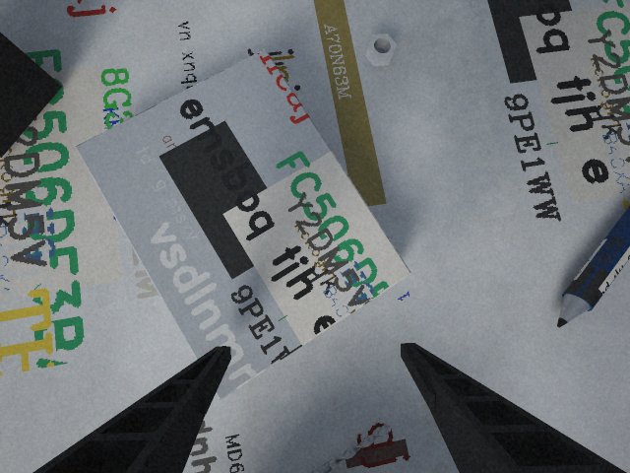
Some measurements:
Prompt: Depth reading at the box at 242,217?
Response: Somewhere near 13.6 cm.

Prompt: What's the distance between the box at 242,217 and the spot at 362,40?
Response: About 11.4 cm.

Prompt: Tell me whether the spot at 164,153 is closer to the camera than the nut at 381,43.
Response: Yes

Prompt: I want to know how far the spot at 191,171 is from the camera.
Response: 13.8 cm, roughly.

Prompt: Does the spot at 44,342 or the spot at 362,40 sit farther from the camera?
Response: The spot at 362,40 lies farther out.

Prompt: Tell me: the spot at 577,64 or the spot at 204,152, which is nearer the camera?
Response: It looks like the spot at 204,152 is nearer.

